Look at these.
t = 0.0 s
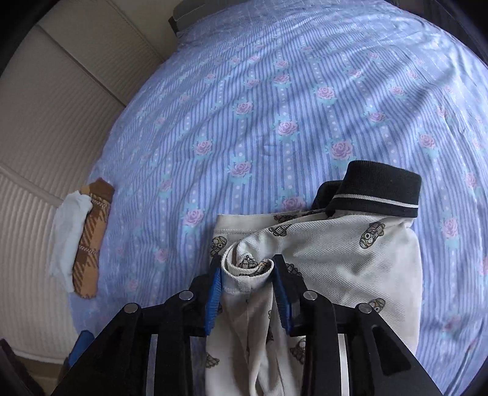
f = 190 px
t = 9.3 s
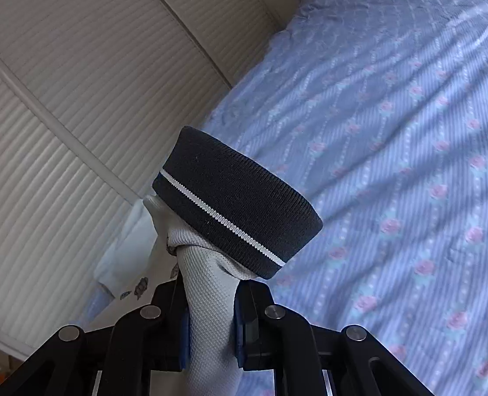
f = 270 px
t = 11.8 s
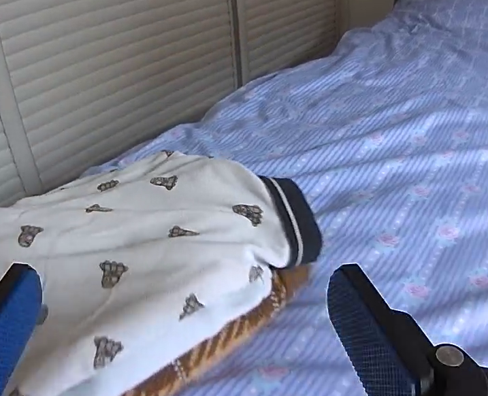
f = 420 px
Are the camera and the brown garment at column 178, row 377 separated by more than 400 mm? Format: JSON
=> {"answer": false}
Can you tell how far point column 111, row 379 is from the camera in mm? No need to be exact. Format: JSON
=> {"answer_mm": 212}
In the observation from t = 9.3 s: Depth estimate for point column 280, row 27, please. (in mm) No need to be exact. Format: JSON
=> {"answer_mm": 1920}
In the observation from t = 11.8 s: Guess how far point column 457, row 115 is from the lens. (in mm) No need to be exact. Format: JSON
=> {"answer_mm": 572}
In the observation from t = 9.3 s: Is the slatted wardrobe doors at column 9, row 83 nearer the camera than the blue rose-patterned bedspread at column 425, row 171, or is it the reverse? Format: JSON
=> {"answer": "blue rose-patterned bedspread"}
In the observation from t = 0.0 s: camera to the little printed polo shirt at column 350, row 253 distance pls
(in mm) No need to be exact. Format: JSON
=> {"answer_mm": 101}
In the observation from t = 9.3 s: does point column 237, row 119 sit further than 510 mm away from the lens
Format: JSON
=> {"answer": true}
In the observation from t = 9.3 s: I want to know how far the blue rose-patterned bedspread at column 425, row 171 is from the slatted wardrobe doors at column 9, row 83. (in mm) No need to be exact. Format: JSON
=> {"answer_mm": 1244}
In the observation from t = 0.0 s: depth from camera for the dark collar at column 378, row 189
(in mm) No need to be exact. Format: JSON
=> {"answer_mm": 91}
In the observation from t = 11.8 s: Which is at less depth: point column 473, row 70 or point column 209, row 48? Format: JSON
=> {"answer": "point column 473, row 70"}
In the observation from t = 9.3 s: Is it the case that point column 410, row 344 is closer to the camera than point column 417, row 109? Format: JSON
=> {"answer": true}
